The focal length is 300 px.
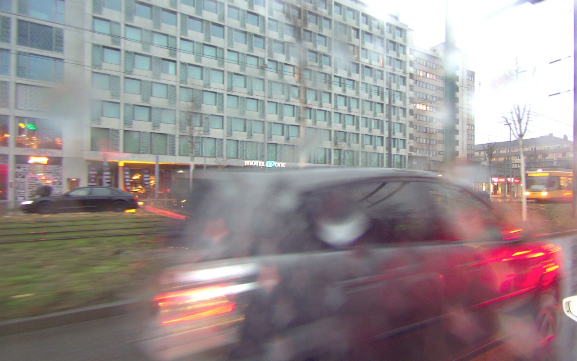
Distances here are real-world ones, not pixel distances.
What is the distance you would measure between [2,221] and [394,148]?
52.8m

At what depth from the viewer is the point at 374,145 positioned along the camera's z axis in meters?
51.3

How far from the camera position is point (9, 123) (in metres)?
29.1

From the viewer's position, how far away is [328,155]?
4643cm

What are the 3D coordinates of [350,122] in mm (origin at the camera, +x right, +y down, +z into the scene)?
(9830, -9469, 48914)

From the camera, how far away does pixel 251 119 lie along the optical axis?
3994 centimetres

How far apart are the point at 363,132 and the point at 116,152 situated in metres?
36.5

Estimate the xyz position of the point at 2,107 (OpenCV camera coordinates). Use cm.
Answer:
(-2821, -709, 2894)

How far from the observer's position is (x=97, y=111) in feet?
102

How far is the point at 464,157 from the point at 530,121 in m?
72.7

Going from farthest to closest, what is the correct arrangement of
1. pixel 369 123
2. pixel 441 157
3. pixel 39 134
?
pixel 369 123 → pixel 39 134 → pixel 441 157

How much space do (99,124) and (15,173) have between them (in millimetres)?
9034

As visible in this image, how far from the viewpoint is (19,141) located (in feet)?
98.1

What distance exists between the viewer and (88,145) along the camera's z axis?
30.7 meters

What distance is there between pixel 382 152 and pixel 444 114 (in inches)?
1774

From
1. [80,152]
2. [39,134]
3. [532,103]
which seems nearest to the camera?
[532,103]

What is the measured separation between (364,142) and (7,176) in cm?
4600

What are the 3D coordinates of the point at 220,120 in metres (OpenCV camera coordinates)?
(-9.05, -7.74, 38.14)

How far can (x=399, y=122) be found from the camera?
54967 millimetres

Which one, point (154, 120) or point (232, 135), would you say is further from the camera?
point (232, 135)

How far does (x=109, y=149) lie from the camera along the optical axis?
104ft

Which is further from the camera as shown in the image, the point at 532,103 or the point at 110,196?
the point at 110,196

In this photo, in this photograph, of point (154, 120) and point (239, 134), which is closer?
point (154, 120)
